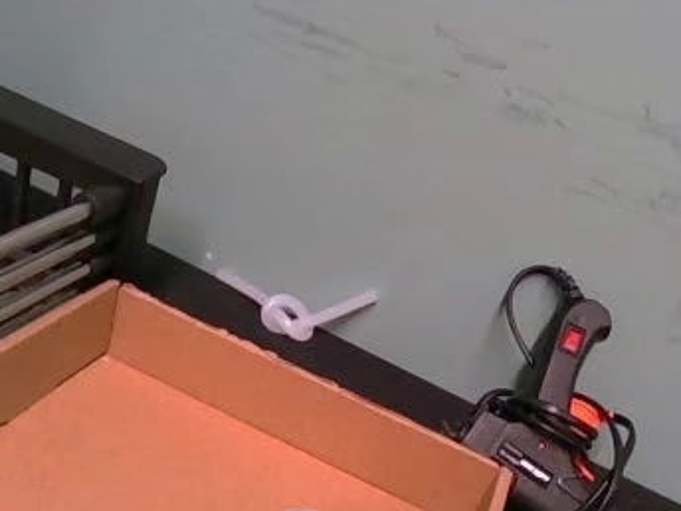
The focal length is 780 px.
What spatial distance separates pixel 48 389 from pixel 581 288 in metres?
0.255

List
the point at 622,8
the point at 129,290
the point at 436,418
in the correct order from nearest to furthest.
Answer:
the point at 622,8 → the point at 129,290 → the point at 436,418

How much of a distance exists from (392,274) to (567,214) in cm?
10.4

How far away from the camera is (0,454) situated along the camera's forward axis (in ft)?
1.041

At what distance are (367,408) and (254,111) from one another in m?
0.183

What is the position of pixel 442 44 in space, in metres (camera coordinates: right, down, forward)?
(0.050, -0.102, 0.383)

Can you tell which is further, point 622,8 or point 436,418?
point 436,418

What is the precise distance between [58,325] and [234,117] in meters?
0.159

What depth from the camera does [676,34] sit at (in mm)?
334

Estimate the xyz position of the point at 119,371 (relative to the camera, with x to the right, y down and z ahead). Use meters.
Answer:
(-0.103, 0.055, 0.383)

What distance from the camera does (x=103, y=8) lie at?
462mm

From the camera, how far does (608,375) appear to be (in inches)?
15.63

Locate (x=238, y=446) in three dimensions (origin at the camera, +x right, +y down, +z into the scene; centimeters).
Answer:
(-4.5, 8.7, 35.7)

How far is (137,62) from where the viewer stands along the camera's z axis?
46.4 cm

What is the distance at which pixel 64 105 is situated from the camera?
0.496m

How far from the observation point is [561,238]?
386 mm

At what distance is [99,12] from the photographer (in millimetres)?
463

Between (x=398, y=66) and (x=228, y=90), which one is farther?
(x=228, y=90)

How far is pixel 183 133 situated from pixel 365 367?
0.555 ft

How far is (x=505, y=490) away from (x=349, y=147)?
19.7 centimetres

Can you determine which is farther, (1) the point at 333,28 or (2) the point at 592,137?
(1) the point at 333,28

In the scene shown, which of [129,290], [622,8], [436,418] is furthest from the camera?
[436,418]

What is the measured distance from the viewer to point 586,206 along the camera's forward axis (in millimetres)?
375
